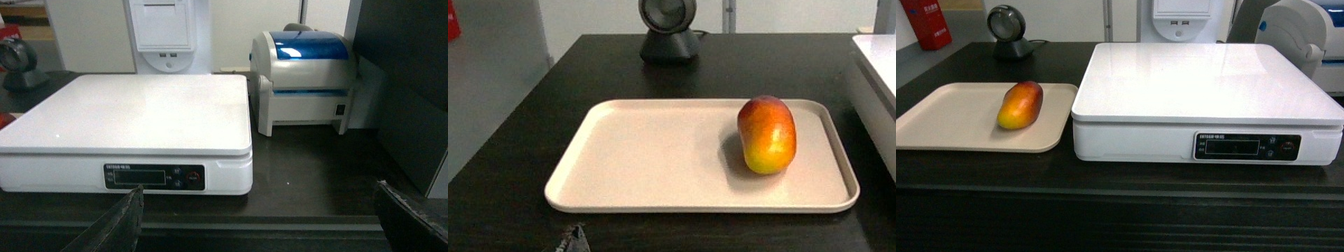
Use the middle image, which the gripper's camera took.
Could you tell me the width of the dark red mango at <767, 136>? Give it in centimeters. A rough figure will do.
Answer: Something like 6 centimeters.
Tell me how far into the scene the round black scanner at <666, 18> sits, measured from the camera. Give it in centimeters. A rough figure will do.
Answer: Depth: 73 centimeters.
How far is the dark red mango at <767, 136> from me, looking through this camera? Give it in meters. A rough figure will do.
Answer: It's about 0.45 meters away.
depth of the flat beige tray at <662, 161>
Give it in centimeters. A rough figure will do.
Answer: That's 50 centimeters.
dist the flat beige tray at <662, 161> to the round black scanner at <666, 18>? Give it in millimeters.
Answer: I'd say 320 millimeters.
